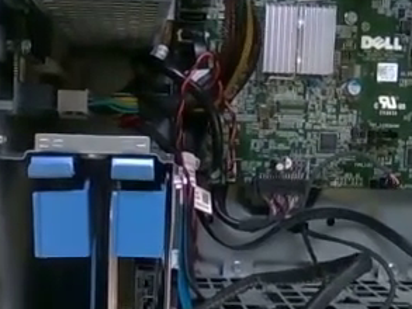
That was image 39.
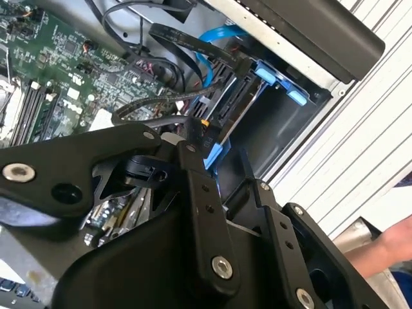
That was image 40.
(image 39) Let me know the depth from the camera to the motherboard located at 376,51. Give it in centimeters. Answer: 36.8
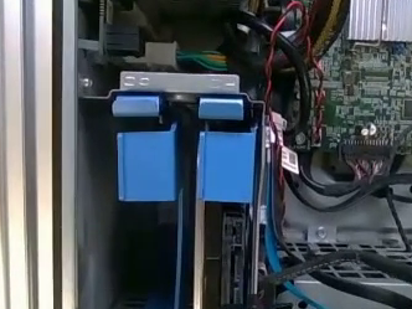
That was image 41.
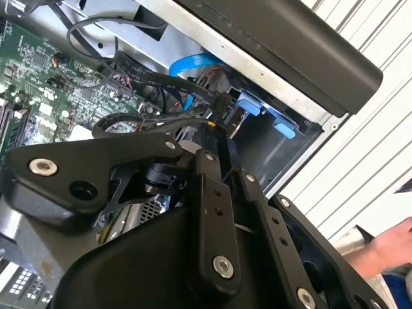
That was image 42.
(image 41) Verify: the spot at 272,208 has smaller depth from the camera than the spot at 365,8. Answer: yes
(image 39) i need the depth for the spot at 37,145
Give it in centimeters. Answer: 20.9
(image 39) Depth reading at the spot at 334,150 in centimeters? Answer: 36.7
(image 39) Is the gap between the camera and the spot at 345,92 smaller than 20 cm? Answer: no
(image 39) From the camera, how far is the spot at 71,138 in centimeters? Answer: 21.1
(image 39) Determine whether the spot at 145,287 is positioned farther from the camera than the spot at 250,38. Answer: no
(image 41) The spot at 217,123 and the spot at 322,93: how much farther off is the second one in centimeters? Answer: 12.6
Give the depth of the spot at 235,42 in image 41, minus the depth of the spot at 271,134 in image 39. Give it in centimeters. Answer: -6.9
